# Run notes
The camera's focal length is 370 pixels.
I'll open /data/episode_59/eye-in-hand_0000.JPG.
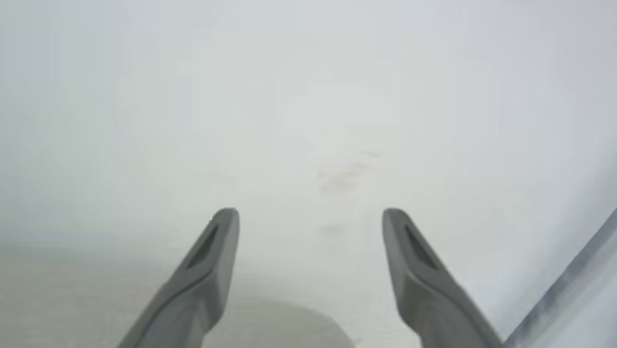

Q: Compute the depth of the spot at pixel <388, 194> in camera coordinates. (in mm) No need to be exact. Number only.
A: 576
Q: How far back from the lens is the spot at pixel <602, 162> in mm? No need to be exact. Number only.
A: 606
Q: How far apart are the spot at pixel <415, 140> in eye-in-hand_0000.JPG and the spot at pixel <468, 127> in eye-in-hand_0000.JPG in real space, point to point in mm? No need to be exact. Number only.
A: 82
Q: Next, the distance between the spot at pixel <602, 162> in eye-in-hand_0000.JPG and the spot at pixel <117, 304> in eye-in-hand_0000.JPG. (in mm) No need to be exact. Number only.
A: 750
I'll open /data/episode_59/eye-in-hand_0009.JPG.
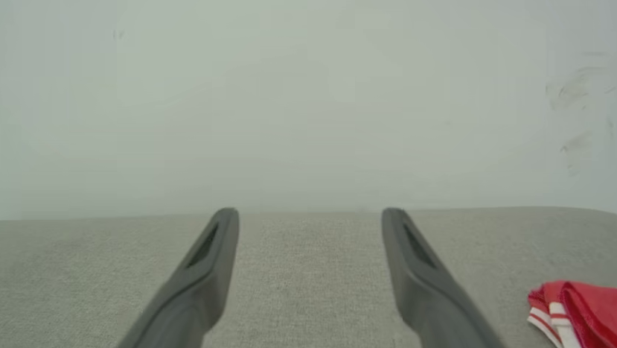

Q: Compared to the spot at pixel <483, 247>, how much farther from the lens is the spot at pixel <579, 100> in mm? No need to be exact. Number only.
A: 204
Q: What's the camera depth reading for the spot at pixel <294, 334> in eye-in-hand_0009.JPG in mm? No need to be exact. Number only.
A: 268
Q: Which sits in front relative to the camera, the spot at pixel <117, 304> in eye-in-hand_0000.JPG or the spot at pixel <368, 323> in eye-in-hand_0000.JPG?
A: spot at pixel <117, 304> in eye-in-hand_0000.JPG
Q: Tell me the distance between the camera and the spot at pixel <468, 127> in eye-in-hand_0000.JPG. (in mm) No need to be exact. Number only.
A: 549
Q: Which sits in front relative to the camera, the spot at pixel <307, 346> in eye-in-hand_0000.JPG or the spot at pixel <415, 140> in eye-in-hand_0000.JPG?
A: spot at pixel <307, 346> in eye-in-hand_0000.JPG
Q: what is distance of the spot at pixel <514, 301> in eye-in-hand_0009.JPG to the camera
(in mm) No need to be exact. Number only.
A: 290
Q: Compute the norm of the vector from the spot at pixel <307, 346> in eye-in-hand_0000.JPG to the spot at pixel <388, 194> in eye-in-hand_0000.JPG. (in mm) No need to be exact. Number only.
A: 276
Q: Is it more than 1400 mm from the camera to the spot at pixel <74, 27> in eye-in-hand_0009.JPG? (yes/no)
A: No
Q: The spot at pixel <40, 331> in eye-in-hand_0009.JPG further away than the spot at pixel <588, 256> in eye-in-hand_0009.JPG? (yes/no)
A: No
